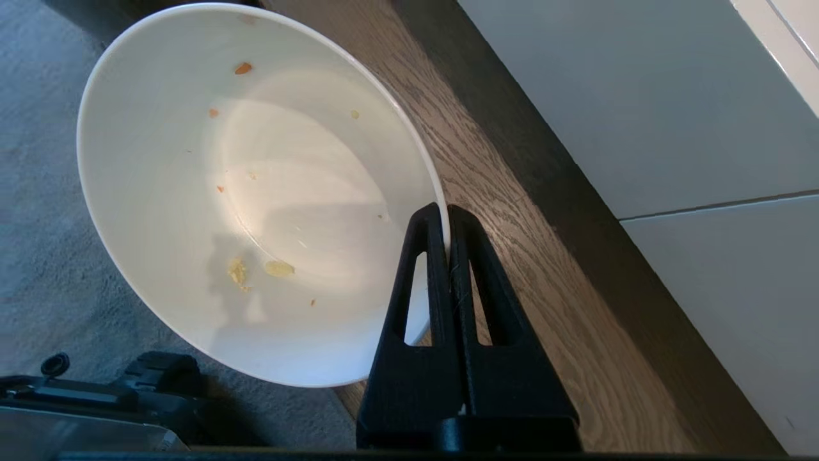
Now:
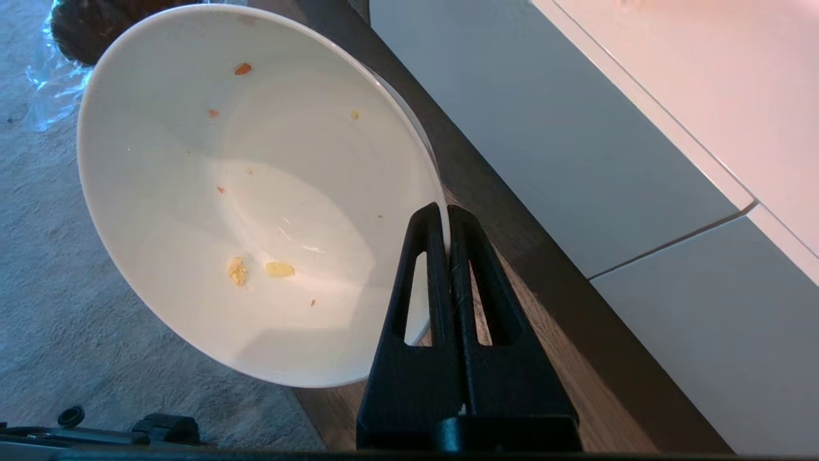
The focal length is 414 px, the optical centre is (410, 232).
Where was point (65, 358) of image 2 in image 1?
[51, 290]
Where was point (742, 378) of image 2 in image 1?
[786, 346]
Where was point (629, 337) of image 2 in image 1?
[652, 275]
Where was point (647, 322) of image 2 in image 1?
[681, 272]
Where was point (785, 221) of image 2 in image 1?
out of view
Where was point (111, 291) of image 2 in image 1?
[88, 220]
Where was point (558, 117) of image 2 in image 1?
[614, 25]
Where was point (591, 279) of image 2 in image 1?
[621, 220]
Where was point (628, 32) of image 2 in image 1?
out of view
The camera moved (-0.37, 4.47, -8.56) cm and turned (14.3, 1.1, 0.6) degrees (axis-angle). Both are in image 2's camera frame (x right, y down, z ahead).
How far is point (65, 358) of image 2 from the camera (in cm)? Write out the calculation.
Match in image 1: (51, 290)
Lens distortion: small
Without the rotation = (51, 290) rotated by (-14.3, -1.1, -0.6) degrees = (11, 408)
Parallax in x = 11 - 65 = -54 px
Pixels from centre = 11 - 410 = -399 px
Depth = (focal length * move right - pixels from centre * move ahead) / parallax = (414 * (-0.37) - (-399) * (-8.56)) / (-54) = (-153.18 - 3415.44) / (-54) = -3568.62 / (-54) = 66.1 cm
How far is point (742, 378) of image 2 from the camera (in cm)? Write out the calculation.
Match in image 1: (786, 346)
Lens distortion: small
Without the rotation = (786, 346) rotated by (-14.3, -1.1, -0.6) degrees = (813, 460)
Parallax in y = 460 - 378 = 82 px
Pixels from centre = 460 - 232 = 228 px
Depth = (focal length * move down - pixels from centre * move ahead) / parallax = (414 * 4.47 - 228 * (-8.56)) / 82 = (1850.58 - (-1951.68)) / 82 = 3802.26 / 82 = 46.4 cm
